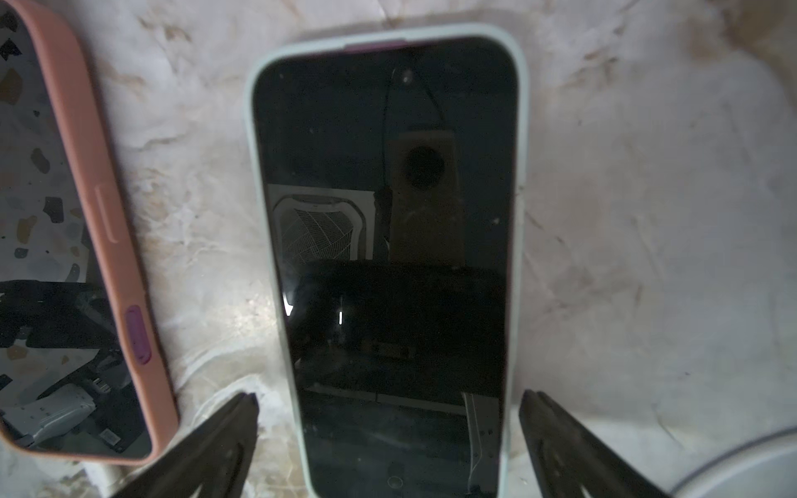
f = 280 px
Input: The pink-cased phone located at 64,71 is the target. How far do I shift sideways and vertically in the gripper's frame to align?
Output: Left 92 millimeters; up 94 millimeters.
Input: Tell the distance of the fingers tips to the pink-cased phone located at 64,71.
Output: About 134 millimeters.
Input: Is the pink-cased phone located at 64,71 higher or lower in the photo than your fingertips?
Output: Higher.
